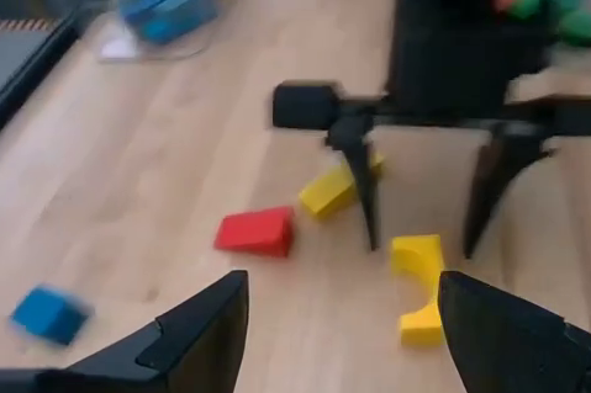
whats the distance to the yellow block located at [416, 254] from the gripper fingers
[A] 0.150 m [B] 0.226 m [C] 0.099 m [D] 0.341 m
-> [A] 0.150 m
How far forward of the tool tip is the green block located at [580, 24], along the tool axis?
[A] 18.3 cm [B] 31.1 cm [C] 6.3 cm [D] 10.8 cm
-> [B] 31.1 cm
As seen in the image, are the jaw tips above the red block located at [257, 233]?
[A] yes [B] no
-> [B] no
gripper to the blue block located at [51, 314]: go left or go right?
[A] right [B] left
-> [B] left
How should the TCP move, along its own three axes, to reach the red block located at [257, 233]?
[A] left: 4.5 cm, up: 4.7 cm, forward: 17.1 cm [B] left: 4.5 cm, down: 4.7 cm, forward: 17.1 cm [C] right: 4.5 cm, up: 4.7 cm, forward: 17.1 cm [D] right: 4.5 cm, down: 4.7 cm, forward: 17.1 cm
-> [B] left: 4.5 cm, down: 4.7 cm, forward: 17.1 cm
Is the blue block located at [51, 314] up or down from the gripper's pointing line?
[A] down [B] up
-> [A] down
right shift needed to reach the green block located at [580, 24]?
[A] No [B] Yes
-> [B] Yes
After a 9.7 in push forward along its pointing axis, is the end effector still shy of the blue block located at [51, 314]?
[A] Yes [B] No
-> [B] No
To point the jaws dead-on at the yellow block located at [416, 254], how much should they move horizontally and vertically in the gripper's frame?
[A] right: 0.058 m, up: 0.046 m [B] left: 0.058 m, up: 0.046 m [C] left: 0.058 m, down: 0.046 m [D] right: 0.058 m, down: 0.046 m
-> [D] right: 0.058 m, down: 0.046 m
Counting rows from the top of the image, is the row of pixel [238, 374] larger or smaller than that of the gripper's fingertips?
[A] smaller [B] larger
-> [B] larger
